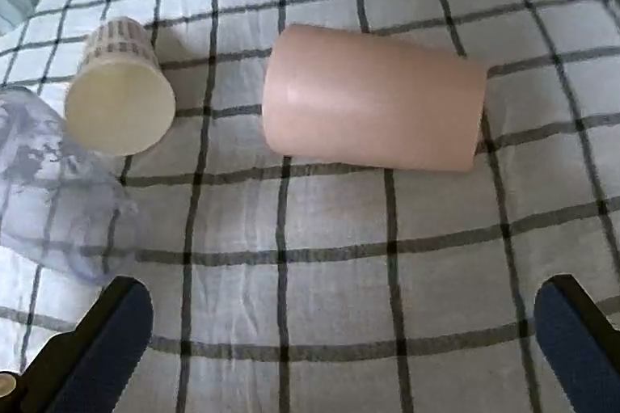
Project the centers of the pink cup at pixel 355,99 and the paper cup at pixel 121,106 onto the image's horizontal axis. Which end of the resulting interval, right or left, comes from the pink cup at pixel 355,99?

Right.

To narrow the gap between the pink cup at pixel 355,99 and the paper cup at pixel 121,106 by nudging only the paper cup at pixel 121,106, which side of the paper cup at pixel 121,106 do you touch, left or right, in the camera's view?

Left.

